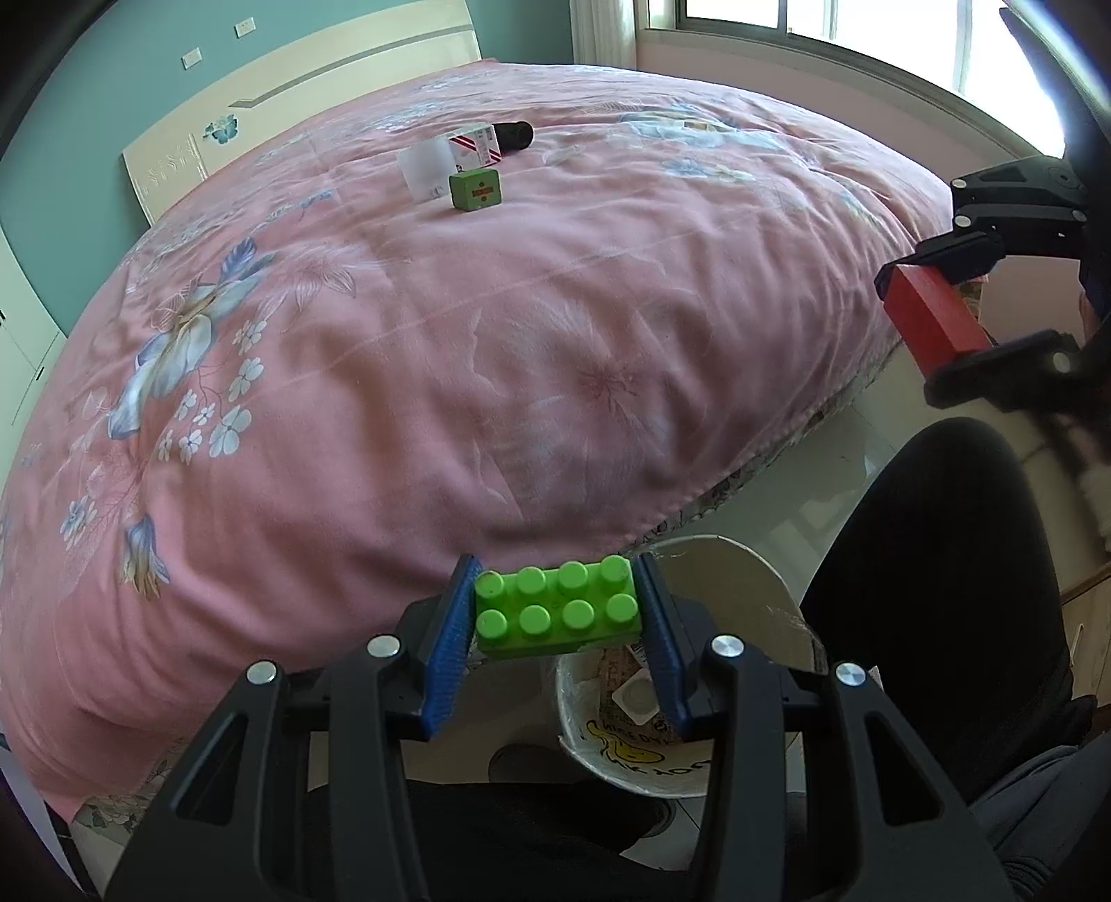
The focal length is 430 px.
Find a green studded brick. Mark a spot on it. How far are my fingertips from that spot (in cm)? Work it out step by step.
Where the fingertips would meet: pixel (559, 572), depth ≈ 13.1 cm
Green studded brick: pixel (557, 609), depth ≈ 10.1 cm
Ahead = object depth − fingertip depth = 10.1 − 13.1 = -3.0 cm
Right of the fingertips ≈ 0.0 cm
Down from the fingertips ≈ 0.2 cm
Straight-line distance = √(ahead² + right² + down²) = √((-3.0)² + 0.0² + 0.2²) = 3.0 cm
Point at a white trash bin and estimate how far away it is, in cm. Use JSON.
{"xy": [730, 556], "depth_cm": 38.8}
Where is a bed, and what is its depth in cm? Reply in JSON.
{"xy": [431, 361], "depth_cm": 19.1}
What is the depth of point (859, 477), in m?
0.723
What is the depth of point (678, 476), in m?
0.273
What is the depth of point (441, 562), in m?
0.198
